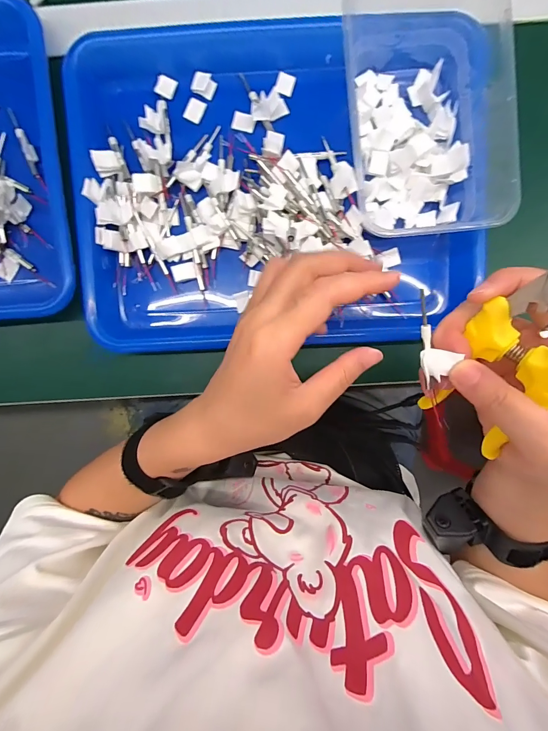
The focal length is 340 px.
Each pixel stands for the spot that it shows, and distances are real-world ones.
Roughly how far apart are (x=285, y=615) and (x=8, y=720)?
12.9cm

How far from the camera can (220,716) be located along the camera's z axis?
0.469ft

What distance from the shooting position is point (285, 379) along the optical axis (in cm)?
18.8

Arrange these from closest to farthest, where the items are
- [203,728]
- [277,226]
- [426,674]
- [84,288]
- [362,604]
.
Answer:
[203,728]
[426,674]
[362,604]
[277,226]
[84,288]

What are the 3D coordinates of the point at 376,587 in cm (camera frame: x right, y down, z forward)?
(6.2, 13.4, 20.0)

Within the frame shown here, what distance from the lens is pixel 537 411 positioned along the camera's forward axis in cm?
16.8

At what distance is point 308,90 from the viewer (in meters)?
0.30

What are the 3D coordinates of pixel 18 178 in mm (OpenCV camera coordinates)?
(-220, -161, 300)

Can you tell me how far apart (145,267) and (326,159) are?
0.18 meters

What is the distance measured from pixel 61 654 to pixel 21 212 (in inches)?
12.90

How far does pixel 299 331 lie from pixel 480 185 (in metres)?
0.21

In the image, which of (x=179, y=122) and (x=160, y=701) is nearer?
(x=160, y=701)

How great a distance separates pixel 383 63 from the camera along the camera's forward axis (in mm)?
288

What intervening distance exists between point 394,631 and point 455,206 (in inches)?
12.17

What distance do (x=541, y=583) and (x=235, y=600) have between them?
26.9 cm

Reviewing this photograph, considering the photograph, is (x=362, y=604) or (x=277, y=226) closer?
(x=362, y=604)

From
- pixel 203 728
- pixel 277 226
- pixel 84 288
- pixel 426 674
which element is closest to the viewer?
pixel 203 728

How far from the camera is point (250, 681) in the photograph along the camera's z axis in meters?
0.15

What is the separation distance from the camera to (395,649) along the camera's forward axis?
0.17 metres

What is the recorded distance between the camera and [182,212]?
0.979 ft

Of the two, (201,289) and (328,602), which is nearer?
(328,602)

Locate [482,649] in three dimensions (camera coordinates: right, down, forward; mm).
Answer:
(123, 168, 194)

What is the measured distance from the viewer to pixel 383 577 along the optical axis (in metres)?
0.20
